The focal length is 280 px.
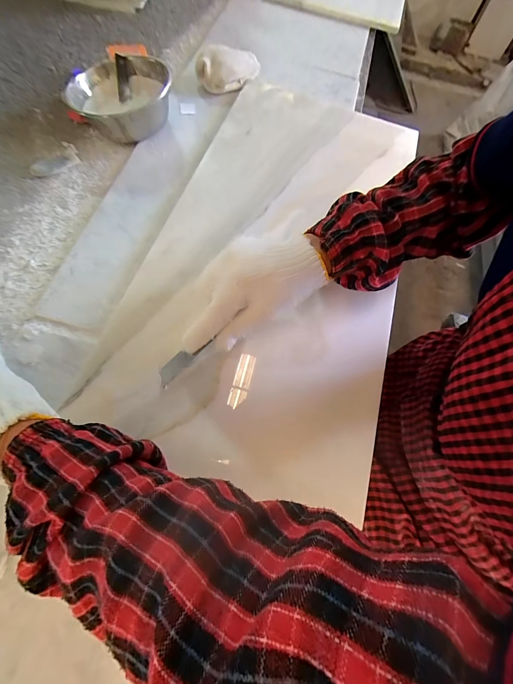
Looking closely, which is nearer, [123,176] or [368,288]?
[368,288]

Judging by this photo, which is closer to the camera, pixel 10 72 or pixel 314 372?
pixel 314 372

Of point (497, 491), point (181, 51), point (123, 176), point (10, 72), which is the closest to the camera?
point (497, 491)

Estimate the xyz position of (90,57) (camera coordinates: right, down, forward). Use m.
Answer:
(-0.307, -0.526, 0.516)

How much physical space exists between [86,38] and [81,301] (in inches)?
23.56

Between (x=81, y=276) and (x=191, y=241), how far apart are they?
0.447 ft

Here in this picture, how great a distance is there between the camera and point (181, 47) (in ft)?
1.873

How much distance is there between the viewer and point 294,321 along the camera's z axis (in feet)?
1.046

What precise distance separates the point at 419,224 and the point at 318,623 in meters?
0.308

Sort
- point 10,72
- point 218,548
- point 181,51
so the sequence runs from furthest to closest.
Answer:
1. point 181,51
2. point 10,72
3. point 218,548

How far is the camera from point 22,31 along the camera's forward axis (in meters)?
0.535

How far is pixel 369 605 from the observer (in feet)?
0.290

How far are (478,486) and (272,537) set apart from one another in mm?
197

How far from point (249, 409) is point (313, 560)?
18.3cm

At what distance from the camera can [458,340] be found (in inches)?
15.21

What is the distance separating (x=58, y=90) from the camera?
47.0 cm

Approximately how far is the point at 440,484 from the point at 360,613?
11.17 inches

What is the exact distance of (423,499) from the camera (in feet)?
1.116

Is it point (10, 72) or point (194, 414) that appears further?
point (10, 72)

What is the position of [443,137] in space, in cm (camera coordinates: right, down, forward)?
(115.0, -125.3, 171.7)

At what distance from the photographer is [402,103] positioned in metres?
1.647

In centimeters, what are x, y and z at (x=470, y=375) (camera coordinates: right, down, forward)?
(17.5, 2.7, 22.9)

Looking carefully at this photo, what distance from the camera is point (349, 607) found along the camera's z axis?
0.088 m
